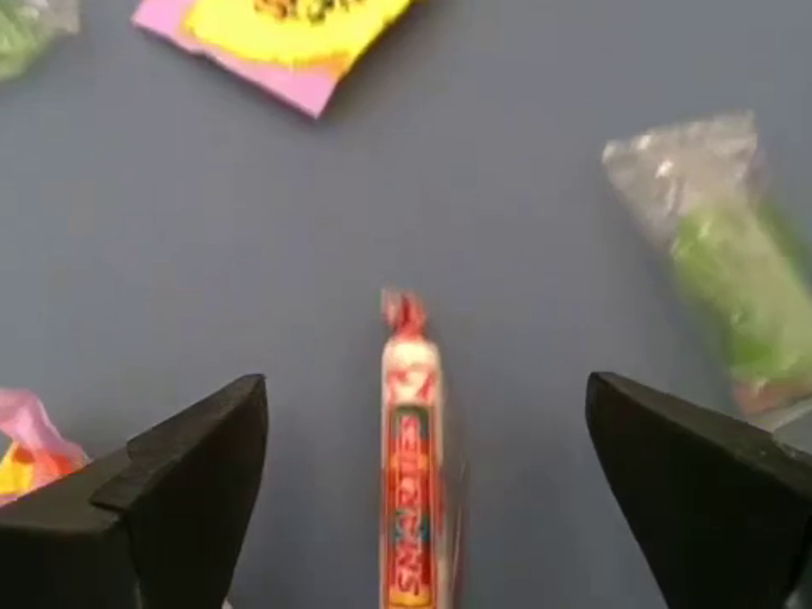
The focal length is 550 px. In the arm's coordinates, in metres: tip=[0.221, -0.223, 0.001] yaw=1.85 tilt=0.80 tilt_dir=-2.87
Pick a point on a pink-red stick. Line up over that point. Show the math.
Pink-red stick: pixel (410, 457)
Where the gripper would land: (420, 415)
Error right in the picture ≈ -0.002 m
Error up in the picture ≈ -0.009 m
Picture right, in the arm's axes = (cos(yaw), sin(yaw)) = (cos(1.85), sin(1.85)) = (-0.276, 0.961)
Picture up, in the arm's axes = (-sin(yaw), cos(yaw)) = (-0.961, -0.276)
Move = error right * picture right + error up * picture up = -0.002 * (-0.276, 0.961) + (-0.009) * (-0.961, -0.276) = (0.009, 0.001) m
Target = tip + move = (0.221, -0.223) + (0.009, 0.001) = (0.230, -0.222) m
Length of the move = sqrt(0.009^2 + 0.001^2) = 0.009 m
Lined up before the move (within 0.02 m)? 0.009 < 0.02, so yes
